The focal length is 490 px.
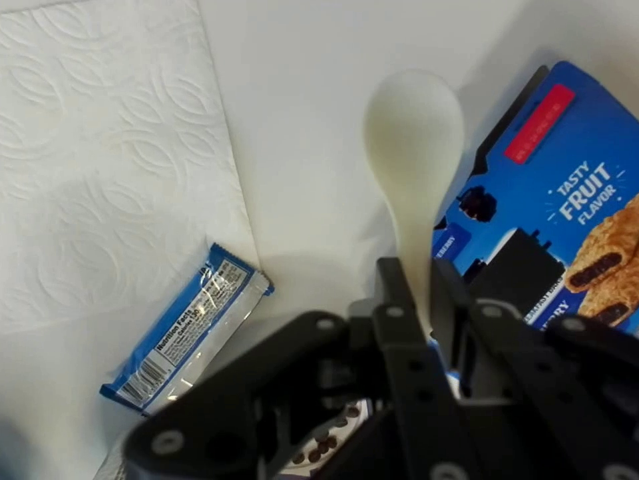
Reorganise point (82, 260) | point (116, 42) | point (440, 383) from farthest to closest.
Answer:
1. point (82, 260)
2. point (116, 42)
3. point (440, 383)

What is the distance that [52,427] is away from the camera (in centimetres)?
33.7

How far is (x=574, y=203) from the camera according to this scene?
28.6 centimetres

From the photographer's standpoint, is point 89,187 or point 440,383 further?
point 89,187

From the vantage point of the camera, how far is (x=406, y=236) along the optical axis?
0.607 ft

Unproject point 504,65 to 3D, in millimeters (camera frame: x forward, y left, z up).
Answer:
(307, -117, 110)

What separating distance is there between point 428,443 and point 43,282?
0.302m

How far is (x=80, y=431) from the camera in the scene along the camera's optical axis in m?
0.341

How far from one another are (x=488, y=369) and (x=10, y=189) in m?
0.292

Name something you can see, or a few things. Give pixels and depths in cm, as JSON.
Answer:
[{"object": "napkin", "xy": [62, 167], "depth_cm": 29.2}, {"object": "pale spoon", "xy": [414, 127], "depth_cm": 19.6}, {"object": "wrapped bar", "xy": [184, 333], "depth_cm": 31.6}]

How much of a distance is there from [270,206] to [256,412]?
229mm

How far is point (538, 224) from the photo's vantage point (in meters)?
0.288

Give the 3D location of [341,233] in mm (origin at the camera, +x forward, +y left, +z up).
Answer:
(326, -15, 4)

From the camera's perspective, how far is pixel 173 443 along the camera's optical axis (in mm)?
84

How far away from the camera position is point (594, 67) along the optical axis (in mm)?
312

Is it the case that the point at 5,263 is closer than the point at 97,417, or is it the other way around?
the point at 5,263

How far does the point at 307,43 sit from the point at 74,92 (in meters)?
0.138

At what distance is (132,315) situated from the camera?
0.323 metres
